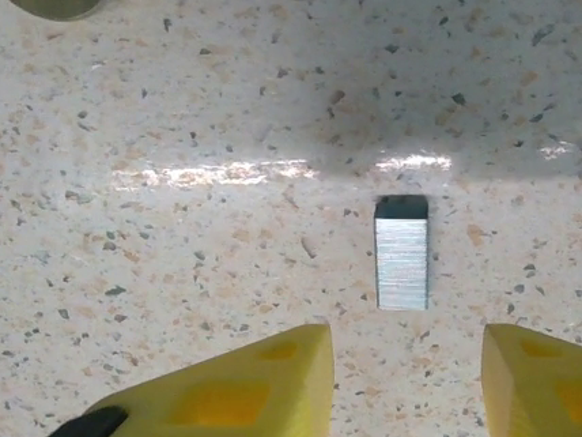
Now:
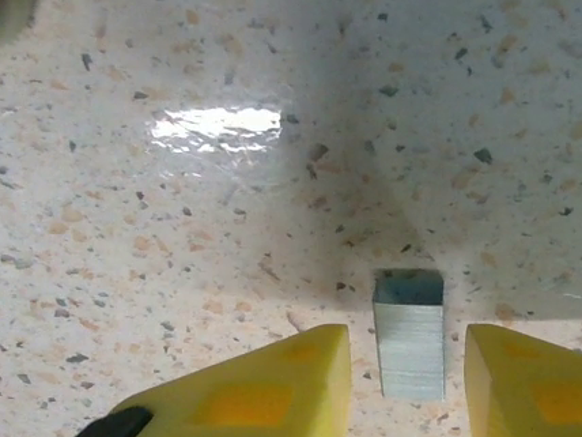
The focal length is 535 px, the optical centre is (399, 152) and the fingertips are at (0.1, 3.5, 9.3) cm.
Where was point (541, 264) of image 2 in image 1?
[502, 189]
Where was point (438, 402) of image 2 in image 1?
[421, 318]
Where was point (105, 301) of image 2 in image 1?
[149, 233]
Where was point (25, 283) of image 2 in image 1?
[82, 218]
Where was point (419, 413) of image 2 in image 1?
[405, 331]
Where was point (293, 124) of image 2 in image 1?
[319, 74]
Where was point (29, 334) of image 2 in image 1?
[76, 268]
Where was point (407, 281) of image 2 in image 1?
[400, 206]
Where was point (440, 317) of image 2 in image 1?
[425, 238]
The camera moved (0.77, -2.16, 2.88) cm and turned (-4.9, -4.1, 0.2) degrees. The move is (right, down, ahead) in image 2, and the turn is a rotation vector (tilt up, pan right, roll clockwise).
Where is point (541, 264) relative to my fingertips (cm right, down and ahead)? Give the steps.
Same point in image 1: (502, 189)
Lens distortion: small
With the camera's turn undone = (502, 189) rotated by (4.9, 4.1, -0.2) degrees = (542, 143)
Parallax in y = 143 - 264 = -121 px
Pixels from centre = 143 - 152 = -9 px
Depth = (focal length · move down - pixels from centre · move ahead) / parallax = (535 · (-2.16) - (-9) · 2.88) / (-121) = (-1155.6 - (-25.92)) / (-121) = -1129.68 / (-121) = 9.3 cm
Right of the camera = (x - centre x) · depth / focal length = (541 - 399) · 9.3 / 535 = 2.5 cm
Down from the camera = (y - centre y) · depth / focal length = (264 - 152) · 9.3 / 535 = 1.9 cm
Offset = (right, down, depth) - fingertips = (2.5, 1.9, 9.3) - (0.1, 3.5, 9.3) = (2.4, -1.6, 0.0) cm
Between the fingers? maybe
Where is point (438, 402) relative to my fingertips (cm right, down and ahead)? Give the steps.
Same point in image 1: (421, 318)
Lens distortion: small
With the camera's turn undone = (421, 318) rotated by (4.9, 4.1, -0.2) degrees = (459, 270)
Parallax in y = 270 - 402 = -132 px
Pixels from centre = 270 - 152 = 118 px
Depth = (focal length · move down - pixels from centre · move ahead) / parallax = (535 · (-2.16) - 118 · 2.88) / (-132) = (-1155.6 - 339.84) / (-132) = -1495.44 / (-132) = 11.3 cm
Right of the camera = (x - centre x) · depth / focal length = (438 - 399) · 11.3 / 535 = 0.8 cm
Down from the camera = (y - centre y) · depth / focal length = (402 - 152) · 11.3 / 535 = 5.3 cm
Offset = (right, down, depth) - fingertips = (0.8, 5.3, 11.3) - (0.1, 3.5, 9.3) = (0.7, 1.8, 2.0) cm
Between the fingers? no
